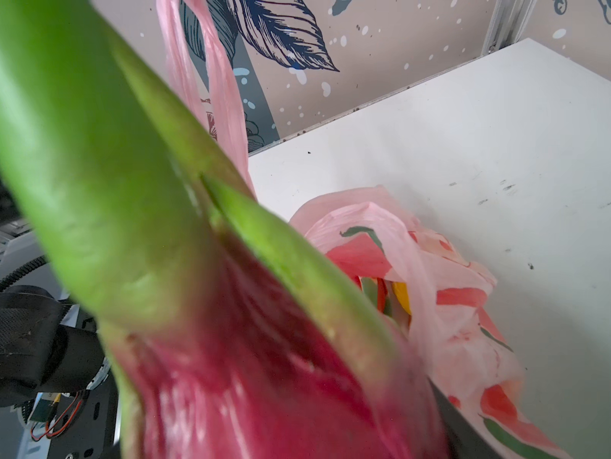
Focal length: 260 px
which farther the spot at column 593, row 410 vs the spot at column 541, row 264 ... The spot at column 541, row 264.
the spot at column 471, row 40 z-depth ... 496 mm.
farthest of the spot at column 553, row 200 and the spot at column 361, row 104 ... The spot at column 361, row 104.
farther one between the spot at column 78, row 443 and the spot at column 19, row 354 ... The spot at column 78, row 443.
distance between the spot at column 361, row 104 and the spot at column 553, row 200 ... 355 mm.
